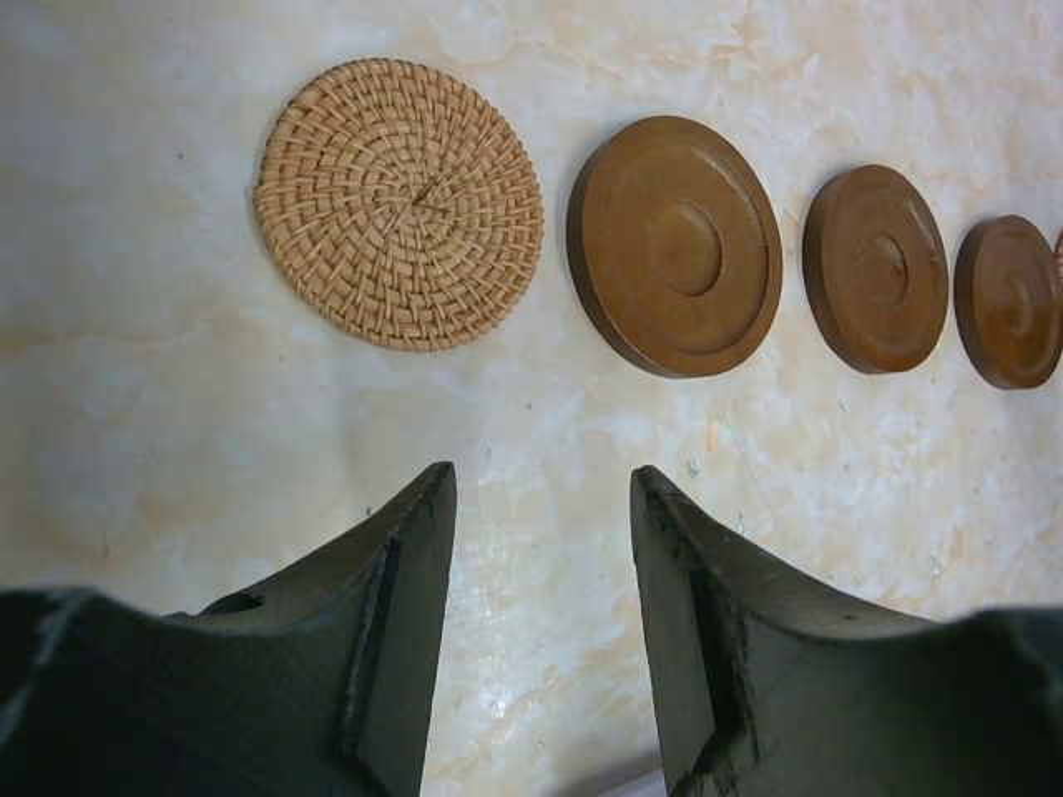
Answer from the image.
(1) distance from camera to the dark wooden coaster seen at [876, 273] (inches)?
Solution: Roughly 13.2 in
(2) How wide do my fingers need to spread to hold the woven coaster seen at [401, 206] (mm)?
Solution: Roughly 95 mm
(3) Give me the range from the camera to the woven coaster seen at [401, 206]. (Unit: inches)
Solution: Roughly 8.5 in
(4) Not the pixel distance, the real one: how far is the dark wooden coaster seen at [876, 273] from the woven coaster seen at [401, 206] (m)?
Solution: Roughly 0.251 m
